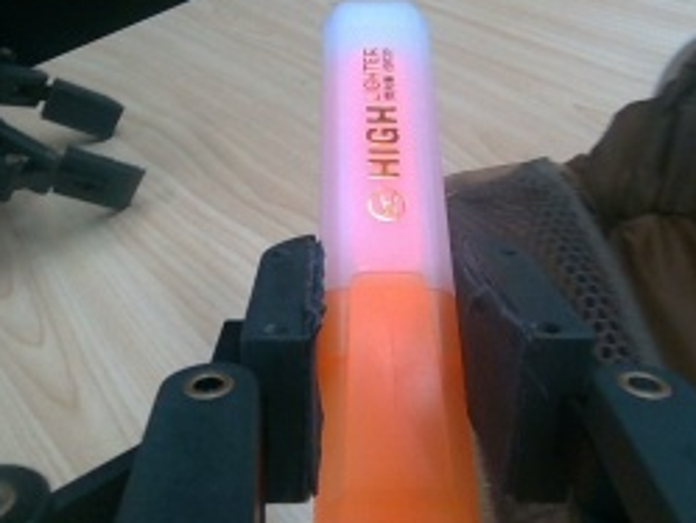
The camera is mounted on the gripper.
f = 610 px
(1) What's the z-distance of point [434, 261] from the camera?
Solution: 9.5 centimetres.
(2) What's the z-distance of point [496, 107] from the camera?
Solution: 34.3 centimetres.
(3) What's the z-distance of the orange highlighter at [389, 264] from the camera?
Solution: 9.4 centimetres.
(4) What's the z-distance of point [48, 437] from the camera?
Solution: 22.2 centimetres.
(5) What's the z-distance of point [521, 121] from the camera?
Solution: 33.0 centimetres.
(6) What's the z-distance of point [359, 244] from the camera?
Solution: 9.5 centimetres.
